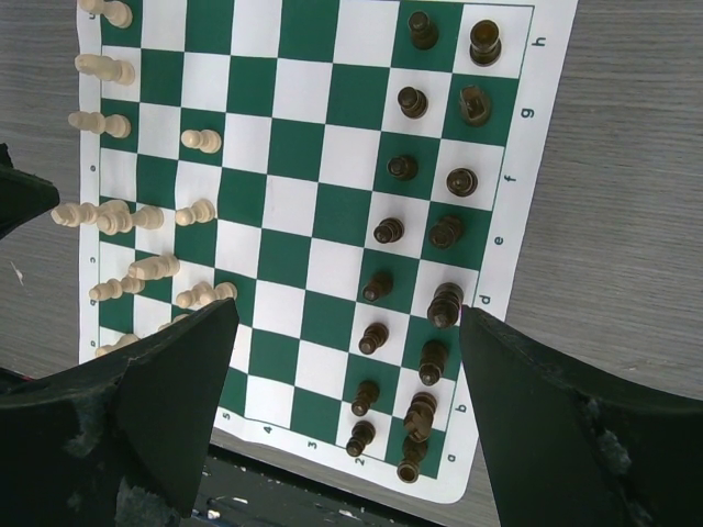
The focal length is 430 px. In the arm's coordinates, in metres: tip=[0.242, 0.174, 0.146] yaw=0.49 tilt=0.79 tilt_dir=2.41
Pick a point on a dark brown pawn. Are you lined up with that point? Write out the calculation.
Dark brown pawn: at (365, 433)
Where the gripper would land if lowered straight down: (417, 264)
Error right in the picture ≈ -0.032 m
Error up in the picture ≈ -0.117 m
Picture right, in the arm's axes = (cos(yaw), sin(yaw)) = (cos(0.49), sin(0.49)) = (0.882, 0.471)
Picture up, in the arm's axes = (-sin(yaw), cos(yaw)) = (-0.471, 0.882)
Move = error right * picture right + error up * picture up = -0.032 * (0.882, 0.471) + (-0.117) * (-0.471, 0.882) = (0.027, -0.118) m
Target = tip + move = (0.242, 0.174) + (0.027, -0.118) = (0.269, 0.056) m
Length of the move = sqrt(0.027^2 + (-0.118)^2) = 0.121 m
Lined up (within 0.02 m)? 0.121 >= 0.02, so no
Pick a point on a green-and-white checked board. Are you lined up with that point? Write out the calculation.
Green-and-white checked board: at (297, 79)
Where the gripper would land if lowered straight down: (417, 264)
Error right in the picture ≈ -0.080 m
Error up in the picture ≈ 0.116 m
Picture right, in the arm's axes = (cos(yaw), sin(yaw)) = (cos(0.49), sin(0.49)) = (0.882, 0.471)
Picture up, in the arm's axes = (-sin(yaw), cos(yaw)) = (-0.471, 0.882)
Move = error right * picture right + error up * picture up = -0.080 * (0.882, 0.471) + 0.116 * (-0.471, 0.882) = (-0.125, 0.065) m
Target = tip + move = (0.242, 0.174) + (-0.125, 0.065) = (0.117, 0.239) m
Length of the move = sqrt((-0.125)^2 + 0.065^2) = 0.141 m
Lined up (within 0.02 m)? 0.141 >= 0.02, so no
